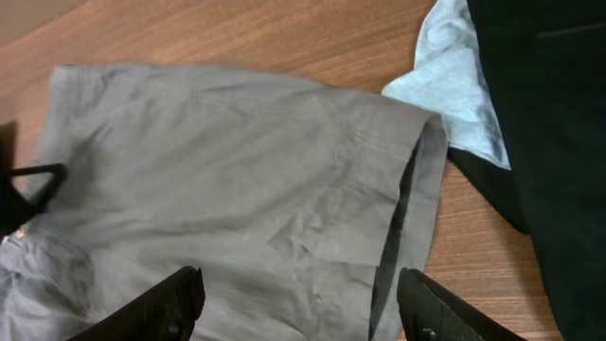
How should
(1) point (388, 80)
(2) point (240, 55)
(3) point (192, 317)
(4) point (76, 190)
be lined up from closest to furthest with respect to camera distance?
(3) point (192, 317) → (1) point (388, 80) → (2) point (240, 55) → (4) point (76, 190)

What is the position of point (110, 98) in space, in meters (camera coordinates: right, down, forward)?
(-0.253, -0.094, 0.406)

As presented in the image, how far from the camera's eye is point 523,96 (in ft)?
0.751

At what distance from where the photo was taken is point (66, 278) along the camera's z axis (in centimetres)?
37.5

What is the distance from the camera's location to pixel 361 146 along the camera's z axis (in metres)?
0.286

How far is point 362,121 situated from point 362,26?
0.102 meters

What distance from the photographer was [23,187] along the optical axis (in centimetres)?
42.6

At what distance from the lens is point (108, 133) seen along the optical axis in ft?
1.296

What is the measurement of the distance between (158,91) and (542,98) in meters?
0.389

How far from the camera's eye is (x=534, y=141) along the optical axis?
22.1 centimetres

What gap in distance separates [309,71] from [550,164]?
0.221m

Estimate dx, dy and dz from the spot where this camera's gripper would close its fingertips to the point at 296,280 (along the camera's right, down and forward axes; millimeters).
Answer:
(-3, 68, 188)

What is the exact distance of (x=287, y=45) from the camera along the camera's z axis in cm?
33.4

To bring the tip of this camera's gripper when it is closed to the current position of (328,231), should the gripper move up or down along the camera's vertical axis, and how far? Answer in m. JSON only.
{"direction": "down", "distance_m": 0.022}

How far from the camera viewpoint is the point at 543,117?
0.728 feet

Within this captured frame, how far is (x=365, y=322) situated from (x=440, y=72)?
220 mm

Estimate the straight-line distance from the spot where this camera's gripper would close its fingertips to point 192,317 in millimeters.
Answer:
33

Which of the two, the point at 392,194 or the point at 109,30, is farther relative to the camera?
the point at 109,30

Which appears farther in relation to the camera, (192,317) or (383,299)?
(383,299)

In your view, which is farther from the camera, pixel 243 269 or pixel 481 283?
pixel 243 269

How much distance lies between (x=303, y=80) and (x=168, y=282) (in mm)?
272

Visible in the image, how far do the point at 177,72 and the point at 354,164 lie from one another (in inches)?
9.80

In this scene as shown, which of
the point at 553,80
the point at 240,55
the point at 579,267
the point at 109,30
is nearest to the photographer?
the point at 579,267

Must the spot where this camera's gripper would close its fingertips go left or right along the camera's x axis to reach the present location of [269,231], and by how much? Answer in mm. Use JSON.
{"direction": "left", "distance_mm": 30}

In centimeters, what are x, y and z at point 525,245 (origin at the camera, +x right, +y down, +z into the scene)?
(17.4, 5.9, 23.4)

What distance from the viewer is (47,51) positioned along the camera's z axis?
1.540ft

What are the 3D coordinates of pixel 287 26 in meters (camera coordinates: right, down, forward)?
(-0.014, -0.159, 0.339)
